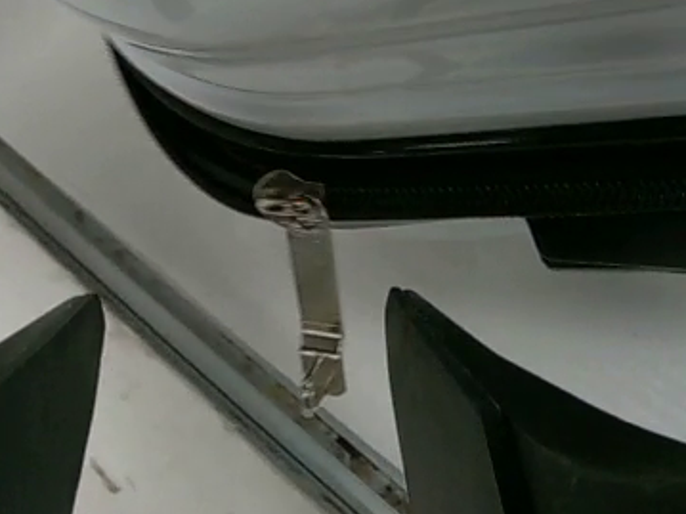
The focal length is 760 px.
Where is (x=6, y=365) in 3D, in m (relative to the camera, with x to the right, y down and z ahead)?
(-0.047, 0.015, 0.103)

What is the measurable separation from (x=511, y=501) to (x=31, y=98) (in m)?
0.296

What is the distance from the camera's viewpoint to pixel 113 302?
29.4 centimetres

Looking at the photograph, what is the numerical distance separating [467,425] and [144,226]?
22.3cm

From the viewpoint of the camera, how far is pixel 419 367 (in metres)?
0.122

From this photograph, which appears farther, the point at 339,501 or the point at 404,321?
the point at 339,501

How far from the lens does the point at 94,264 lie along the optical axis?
29.9 centimetres

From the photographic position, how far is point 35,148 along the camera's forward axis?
0.311m

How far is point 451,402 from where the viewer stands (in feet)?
0.331

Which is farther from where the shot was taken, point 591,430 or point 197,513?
point 197,513

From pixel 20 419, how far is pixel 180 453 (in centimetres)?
18.9

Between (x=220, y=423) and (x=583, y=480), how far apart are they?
227mm

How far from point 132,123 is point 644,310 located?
0.199m

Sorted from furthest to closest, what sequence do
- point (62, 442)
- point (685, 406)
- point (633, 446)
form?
point (685, 406) > point (62, 442) > point (633, 446)

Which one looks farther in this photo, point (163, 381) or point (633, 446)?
point (163, 381)

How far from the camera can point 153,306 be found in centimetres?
29.0

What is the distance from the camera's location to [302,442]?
27.0 cm

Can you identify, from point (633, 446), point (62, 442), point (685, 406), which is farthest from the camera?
point (685, 406)

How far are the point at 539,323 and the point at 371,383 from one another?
0.194ft

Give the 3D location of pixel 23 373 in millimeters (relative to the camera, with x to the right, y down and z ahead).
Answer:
(-44, 16, 101)

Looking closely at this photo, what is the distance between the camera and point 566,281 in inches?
9.88

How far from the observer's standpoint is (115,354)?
0.956 feet

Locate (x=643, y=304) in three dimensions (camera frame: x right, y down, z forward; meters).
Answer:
(0.092, 0.015, 0.245)
